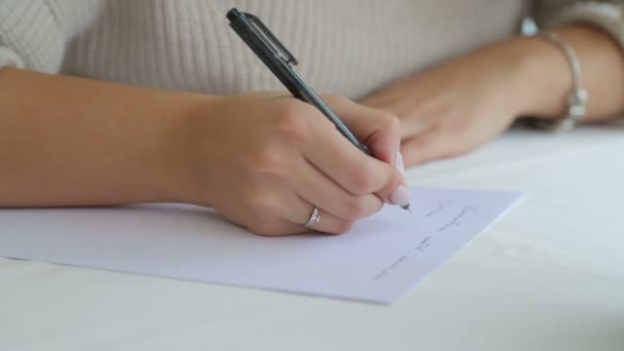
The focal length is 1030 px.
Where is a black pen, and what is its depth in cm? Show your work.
Pixel: (284, 68)
Edge pixels: (231, 10), (410, 209)
Span in the image = √((410 - 231)² + (209 - 10)²) = 268 px
Actual span ≈ 12.2 cm
Depth = focal length · actual span / span in the image = 1030 · 12.2 / 268 = 46.9 cm
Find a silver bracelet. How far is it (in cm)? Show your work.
Pixel: (576, 91)
Edge pixels: (557, 34), (573, 127)
Span in the image = √((573 - 557)² + (127 - 34)²) = 94 px
Actual span ≈ 6.8 cm
Depth = focal length · actual span / span in the image = 1030 · 6.8 / 94 = 74.5 cm
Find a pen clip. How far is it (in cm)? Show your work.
Pixel: (272, 39)
Edge pixels: (246, 12), (296, 65)
Span in the image = √((296 - 246)² + (65 - 12)²) = 73 px
Actual span ≈ 3.3 cm
Depth = focal length · actual span / span in the image = 1030 · 3.3 / 73 = 46.6 cm
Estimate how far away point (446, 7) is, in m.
0.763
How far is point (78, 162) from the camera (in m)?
0.510
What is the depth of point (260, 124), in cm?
47.4
